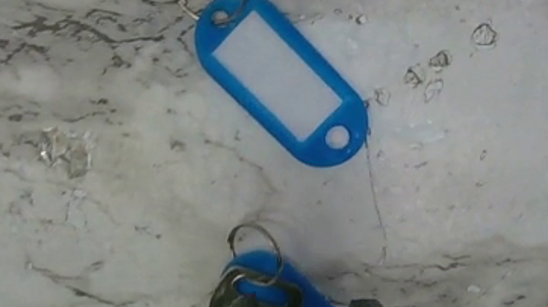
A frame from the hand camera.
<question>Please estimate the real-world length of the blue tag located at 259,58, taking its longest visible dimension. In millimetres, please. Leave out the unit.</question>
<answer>48</answer>
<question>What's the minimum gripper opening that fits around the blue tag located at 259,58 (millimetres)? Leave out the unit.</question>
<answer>22</answer>
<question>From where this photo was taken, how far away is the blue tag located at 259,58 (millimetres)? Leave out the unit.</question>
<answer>139</answer>
